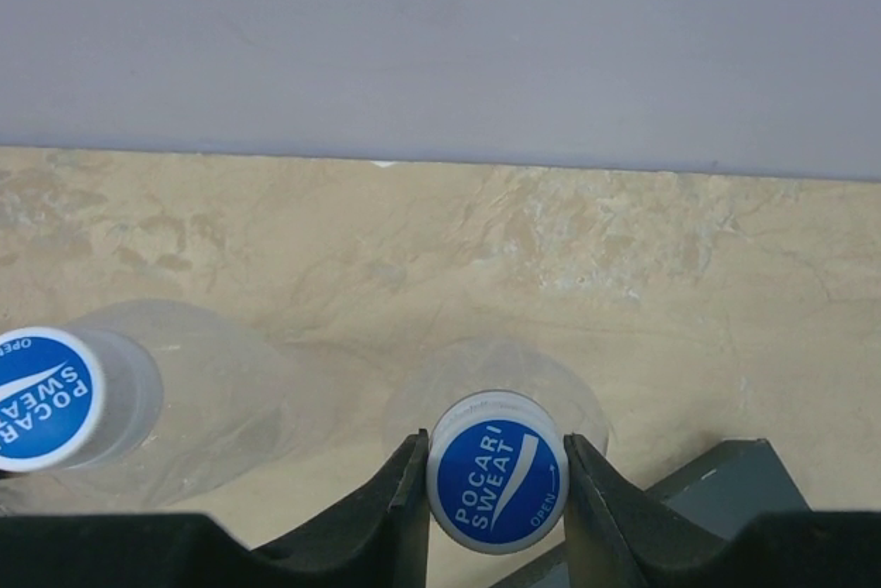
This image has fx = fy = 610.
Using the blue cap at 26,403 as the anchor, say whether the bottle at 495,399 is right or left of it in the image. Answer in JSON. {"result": "right"}
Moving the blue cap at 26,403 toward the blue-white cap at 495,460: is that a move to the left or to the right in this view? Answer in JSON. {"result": "right"}
